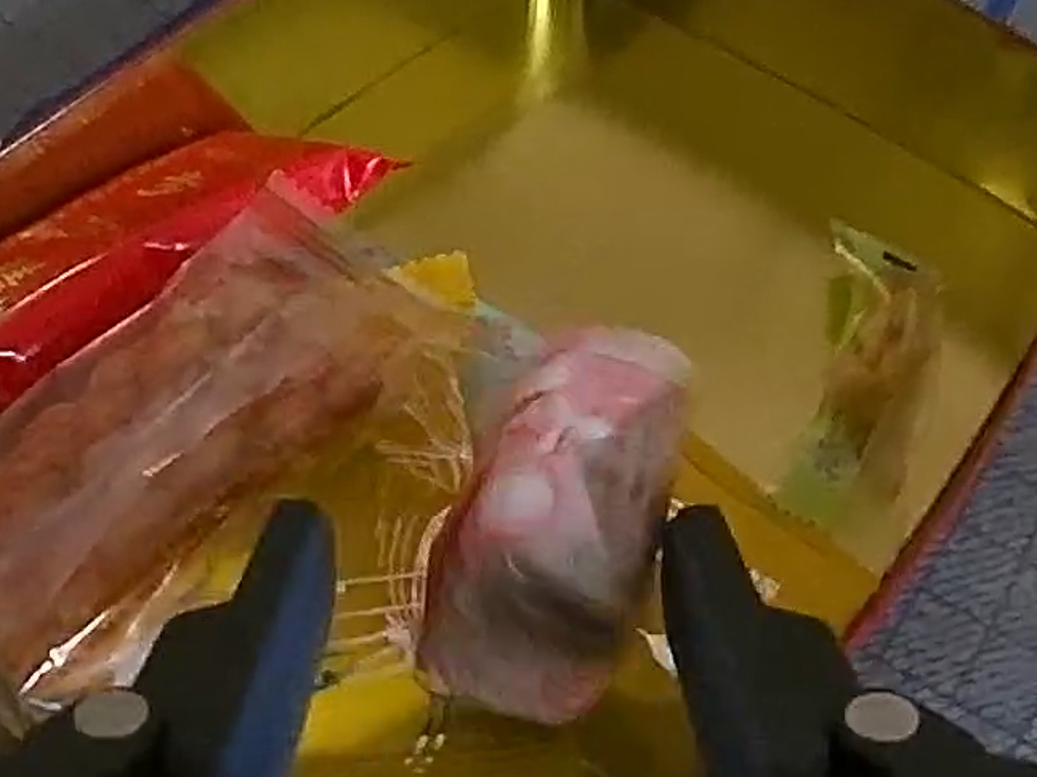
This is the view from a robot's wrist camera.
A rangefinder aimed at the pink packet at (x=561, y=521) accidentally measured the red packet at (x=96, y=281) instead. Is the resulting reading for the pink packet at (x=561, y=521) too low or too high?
Too high.
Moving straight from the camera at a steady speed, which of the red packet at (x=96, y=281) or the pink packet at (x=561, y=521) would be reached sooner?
The pink packet.
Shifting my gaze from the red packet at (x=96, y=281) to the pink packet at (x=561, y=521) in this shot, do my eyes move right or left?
Right.
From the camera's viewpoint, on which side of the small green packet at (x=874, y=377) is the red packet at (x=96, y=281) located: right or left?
Left.
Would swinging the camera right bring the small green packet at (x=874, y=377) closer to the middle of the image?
Yes.
